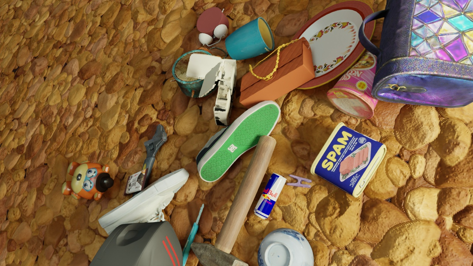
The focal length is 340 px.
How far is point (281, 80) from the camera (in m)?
0.731
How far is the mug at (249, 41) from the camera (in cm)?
85.6
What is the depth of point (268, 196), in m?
0.689
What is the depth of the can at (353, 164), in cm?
64.1
